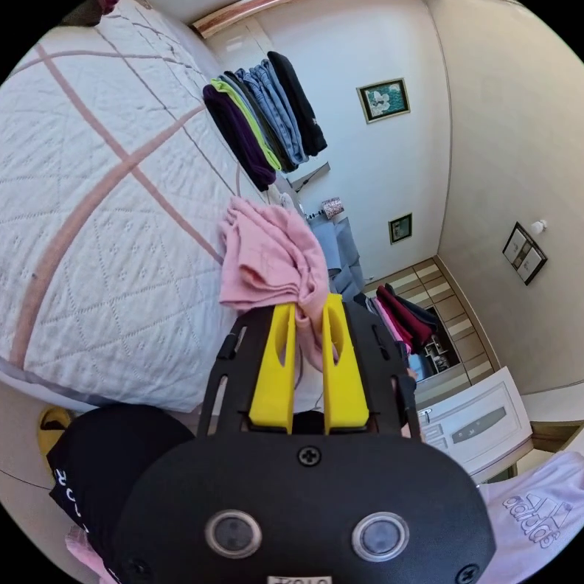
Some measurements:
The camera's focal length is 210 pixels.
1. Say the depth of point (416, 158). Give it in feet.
From the look of it, point (416, 158) is 6.6 feet from the camera.
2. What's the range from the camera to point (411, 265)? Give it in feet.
From the viewpoint of this photo, point (411, 265) is 12.5 feet away.
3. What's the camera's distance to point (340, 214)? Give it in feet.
Measured from the camera, point (340, 214) is 8.6 feet away.
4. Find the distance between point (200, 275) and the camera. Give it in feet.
Point (200, 275) lies at roughly 0.7 feet from the camera.
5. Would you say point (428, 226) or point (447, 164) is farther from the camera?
As for point (428, 226) and point (447, 164), the farther away is point (428, 226).
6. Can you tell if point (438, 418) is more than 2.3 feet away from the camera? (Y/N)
Y
